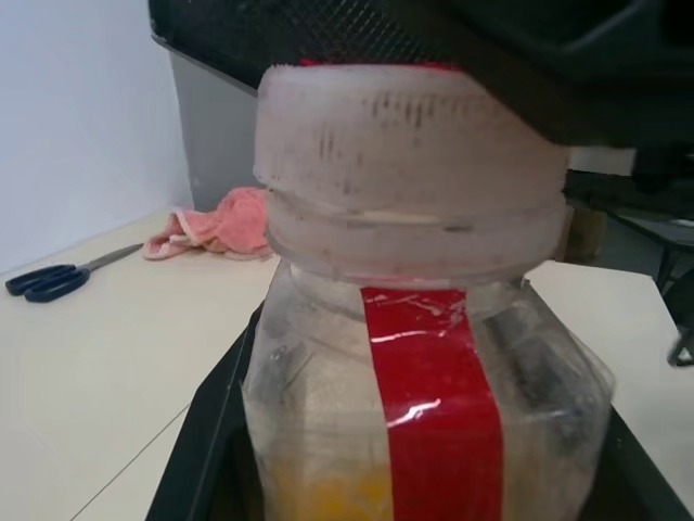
Based on this photo, what's the distance between point (277, 485) and point (516, 92)?
1) 4.3 inches
2) 2.6 inches
2
Does point (198, 429) fall at a range of less than 2 inches from the camera?
1) No
2) Yes
1
What's the distance from my viewpoint to point (273, 200)?
1) 0.7 inches
2) 0.3 inches
3) 1.3 inches
4) 2.5 inches
4
Work out how far point (192, 200) is from the camera's viewpoint.
1) 11.4 inches
2) 35.8 inches
3) 63.6 inches
4) 20.2 inches
2
point (277, 485) further than 3 inches from cam
1) No
2) Yes
1
Estimate how far from the lens point (516, 92) is.
1) 1.4 inches
2) 2.4 inches
2
